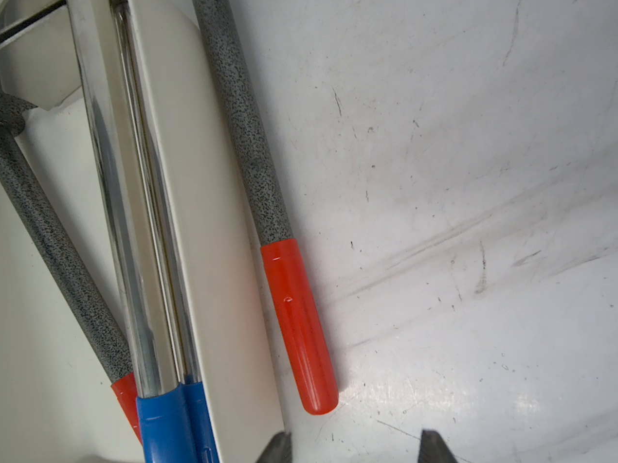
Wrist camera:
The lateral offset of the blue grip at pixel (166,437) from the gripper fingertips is 115 millimetres to the left.
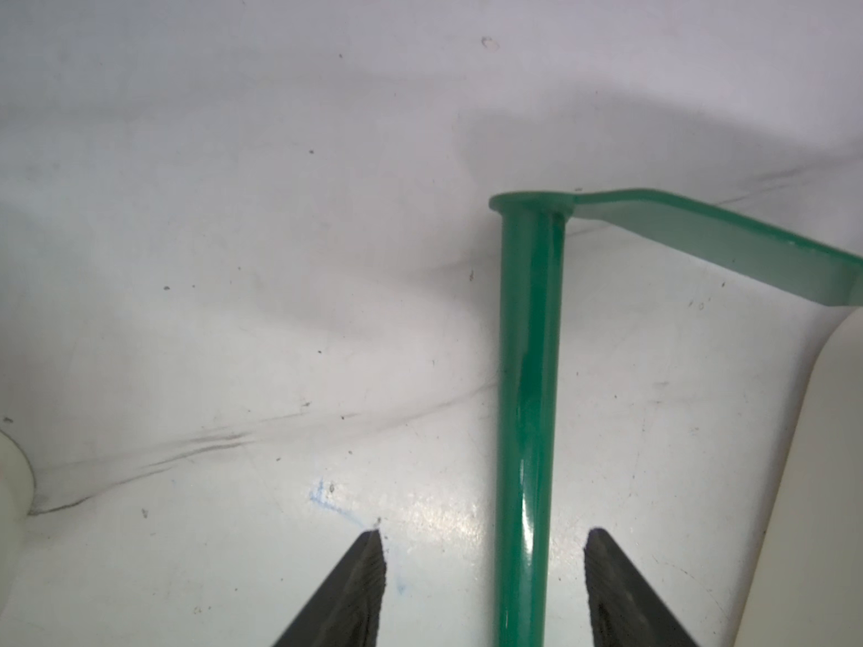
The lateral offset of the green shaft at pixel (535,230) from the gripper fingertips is 23 millimetres to the right.
